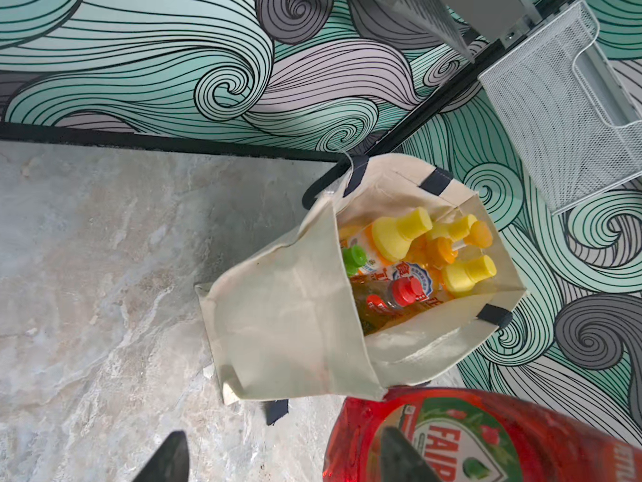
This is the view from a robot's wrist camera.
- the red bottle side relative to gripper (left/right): right
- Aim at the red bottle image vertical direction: down
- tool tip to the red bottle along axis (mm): 26
